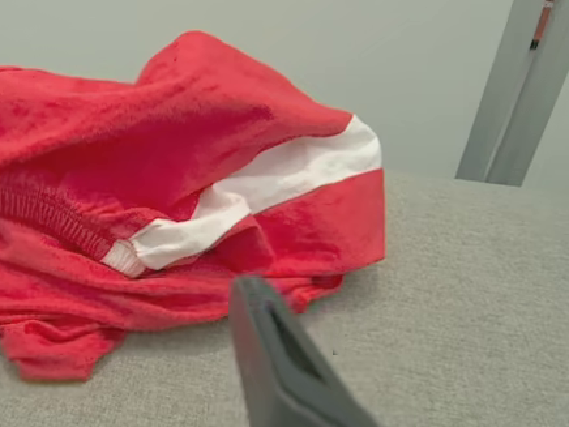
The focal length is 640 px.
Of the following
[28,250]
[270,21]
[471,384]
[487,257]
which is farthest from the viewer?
[270,21]

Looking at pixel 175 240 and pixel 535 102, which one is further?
pixel 535 102

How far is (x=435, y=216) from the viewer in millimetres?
468

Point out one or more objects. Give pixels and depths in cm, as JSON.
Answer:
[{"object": "garment", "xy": [149, 191], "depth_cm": 30.0}]

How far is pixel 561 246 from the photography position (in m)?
0.46

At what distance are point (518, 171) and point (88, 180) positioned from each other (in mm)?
680

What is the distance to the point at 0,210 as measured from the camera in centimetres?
27.5

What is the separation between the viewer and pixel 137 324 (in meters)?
0.29

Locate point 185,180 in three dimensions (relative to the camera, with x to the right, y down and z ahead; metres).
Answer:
(-0.046, -0.016, 0.308)

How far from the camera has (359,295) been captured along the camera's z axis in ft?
1.20

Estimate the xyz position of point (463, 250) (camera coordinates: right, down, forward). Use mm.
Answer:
(102, 23, 428)

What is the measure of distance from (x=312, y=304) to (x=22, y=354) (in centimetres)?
15.5

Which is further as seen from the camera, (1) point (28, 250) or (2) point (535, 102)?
(2) point (535, 102)

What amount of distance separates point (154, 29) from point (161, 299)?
56.4cm

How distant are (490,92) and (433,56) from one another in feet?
0.25

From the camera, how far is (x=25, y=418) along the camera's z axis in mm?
251

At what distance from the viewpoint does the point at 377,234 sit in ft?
1.18

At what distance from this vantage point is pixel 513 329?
0.36 meters
